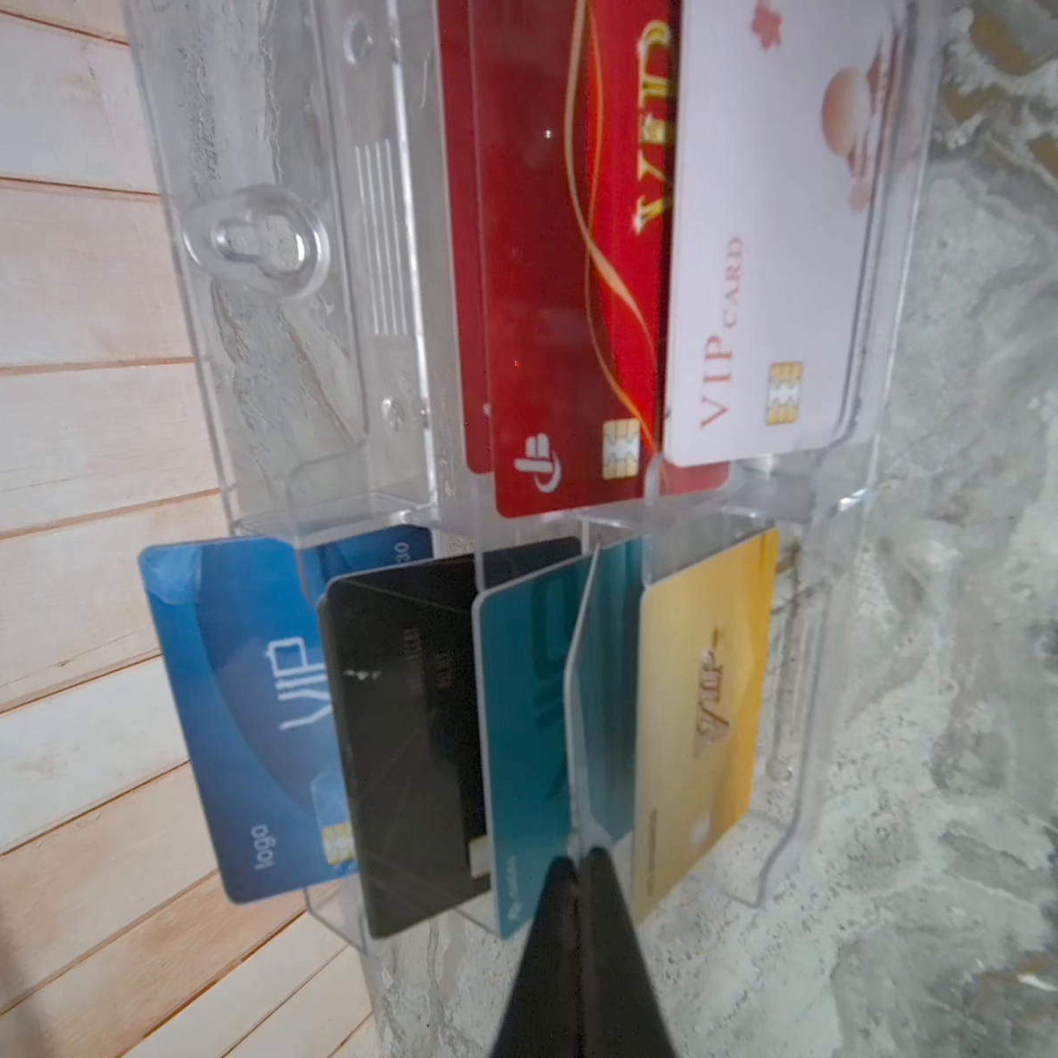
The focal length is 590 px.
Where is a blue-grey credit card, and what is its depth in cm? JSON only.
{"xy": [228, 592], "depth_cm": 12.1}
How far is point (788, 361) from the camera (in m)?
0.12
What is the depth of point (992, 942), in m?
0.15
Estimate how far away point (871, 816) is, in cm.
16.2
